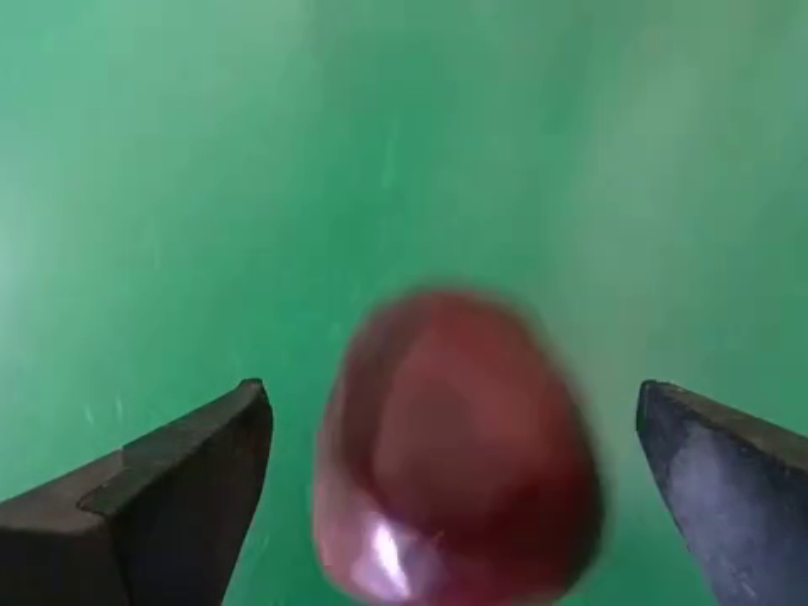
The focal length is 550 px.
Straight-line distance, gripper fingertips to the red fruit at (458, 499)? Distance is 2.0 cm.
